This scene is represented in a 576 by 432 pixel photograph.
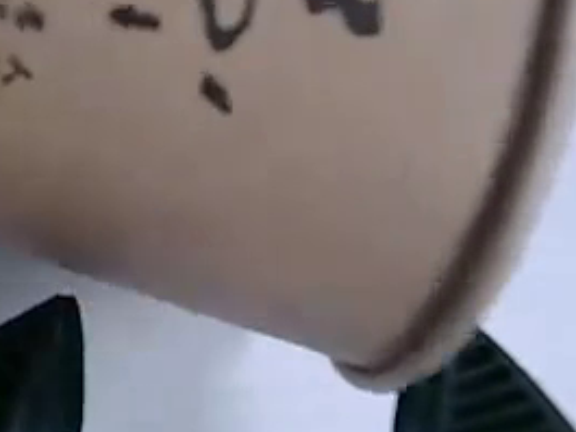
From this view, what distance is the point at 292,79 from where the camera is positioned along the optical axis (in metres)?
0.088

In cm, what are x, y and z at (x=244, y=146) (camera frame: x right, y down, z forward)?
(-0.4, -0.6, 8.9)

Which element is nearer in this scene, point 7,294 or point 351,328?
point 351,328

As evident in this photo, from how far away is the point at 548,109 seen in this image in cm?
8.9

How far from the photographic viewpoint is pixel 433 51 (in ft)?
0.289

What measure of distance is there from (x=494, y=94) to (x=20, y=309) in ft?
0.273

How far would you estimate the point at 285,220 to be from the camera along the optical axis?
92 mm

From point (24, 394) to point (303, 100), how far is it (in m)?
0.049

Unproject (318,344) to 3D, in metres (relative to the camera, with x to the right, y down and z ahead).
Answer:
(0.003, 0.013, 0.106)

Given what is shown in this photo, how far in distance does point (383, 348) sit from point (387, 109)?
0.027m

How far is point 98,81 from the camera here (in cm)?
8.6

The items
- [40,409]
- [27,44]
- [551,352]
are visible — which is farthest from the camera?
[551,352]

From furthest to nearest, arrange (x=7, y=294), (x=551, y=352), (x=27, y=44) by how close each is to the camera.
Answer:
(x=551, y=352), (x=7, y=294), (x=27, y=44)

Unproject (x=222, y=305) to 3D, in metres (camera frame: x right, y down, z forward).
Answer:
(-0.007, 0.009, 0.103)

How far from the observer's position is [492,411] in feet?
0.364

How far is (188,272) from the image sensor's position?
9.9cm

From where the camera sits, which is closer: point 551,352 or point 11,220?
point 11,220

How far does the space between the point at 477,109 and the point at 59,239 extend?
0.041 meters

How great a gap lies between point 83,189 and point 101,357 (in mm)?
63

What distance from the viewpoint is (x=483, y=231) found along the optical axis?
0.092 m

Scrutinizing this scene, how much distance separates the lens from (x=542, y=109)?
8.9 cm

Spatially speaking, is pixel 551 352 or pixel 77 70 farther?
pixel 551 352
